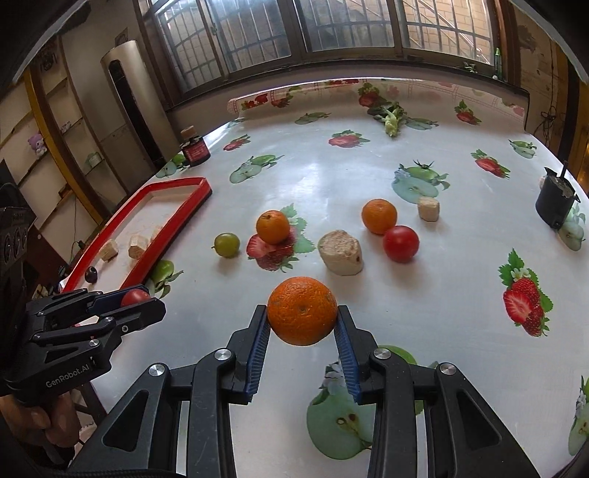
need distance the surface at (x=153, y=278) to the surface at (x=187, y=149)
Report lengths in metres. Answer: Roughly 0.330 metres
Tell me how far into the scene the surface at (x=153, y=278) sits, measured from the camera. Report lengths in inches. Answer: Roughly 9.7 inches
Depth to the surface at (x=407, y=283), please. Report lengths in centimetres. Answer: Roughly 17.6 centimetres
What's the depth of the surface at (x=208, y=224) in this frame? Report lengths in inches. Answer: Roughly 11.4 inches
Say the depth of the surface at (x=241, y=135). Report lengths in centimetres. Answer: Roughly 52.8 centimetres
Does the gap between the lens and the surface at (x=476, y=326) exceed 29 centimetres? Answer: No
